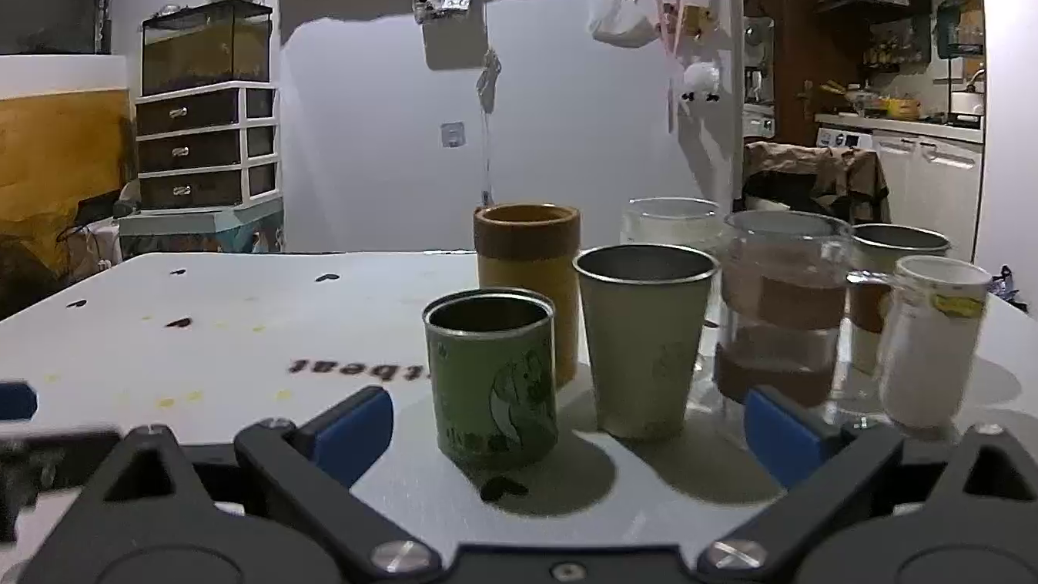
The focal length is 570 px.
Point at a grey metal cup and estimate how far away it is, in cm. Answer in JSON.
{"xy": [644, 293], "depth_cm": 28.4}
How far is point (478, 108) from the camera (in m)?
1.262
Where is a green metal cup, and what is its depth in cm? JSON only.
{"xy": [490, 339], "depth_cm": 27.5}
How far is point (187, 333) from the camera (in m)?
0.454
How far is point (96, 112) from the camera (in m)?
1.101
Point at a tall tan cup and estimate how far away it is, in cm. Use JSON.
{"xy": [524, 241], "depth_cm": 35.4}
